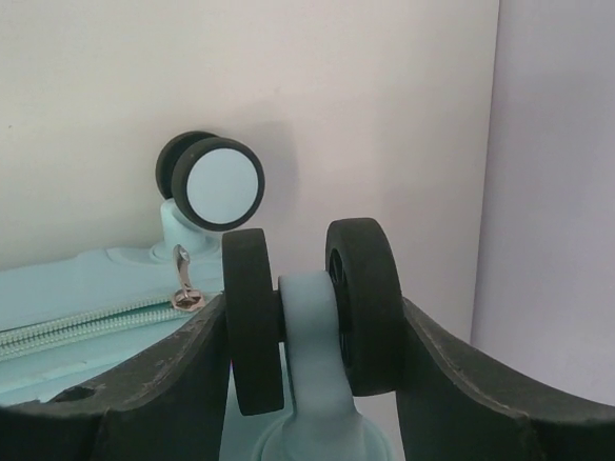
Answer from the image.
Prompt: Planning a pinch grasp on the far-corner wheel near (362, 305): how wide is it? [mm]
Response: 19 millimeters

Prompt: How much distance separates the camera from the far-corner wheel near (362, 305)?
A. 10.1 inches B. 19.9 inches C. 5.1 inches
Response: C

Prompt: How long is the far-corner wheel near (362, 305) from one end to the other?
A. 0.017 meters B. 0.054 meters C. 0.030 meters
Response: B

